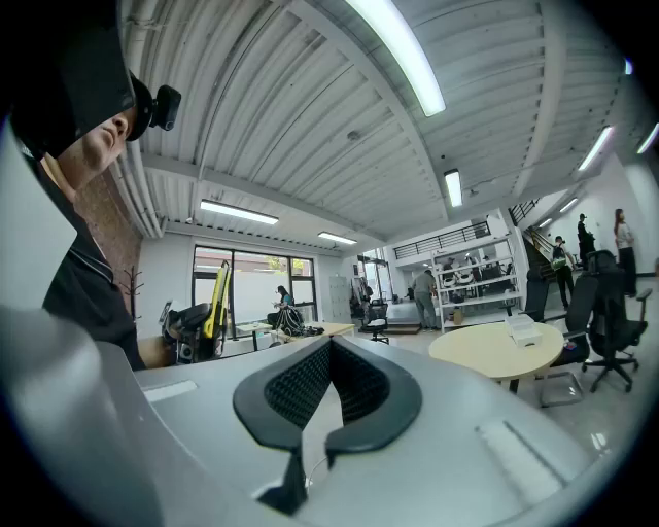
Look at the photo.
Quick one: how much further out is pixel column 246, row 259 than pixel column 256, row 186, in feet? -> approx. 5.9 feet
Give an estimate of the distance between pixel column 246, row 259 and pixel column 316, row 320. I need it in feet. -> approx. 9.6 feet
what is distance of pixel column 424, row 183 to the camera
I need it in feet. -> approx. 7.7 feet
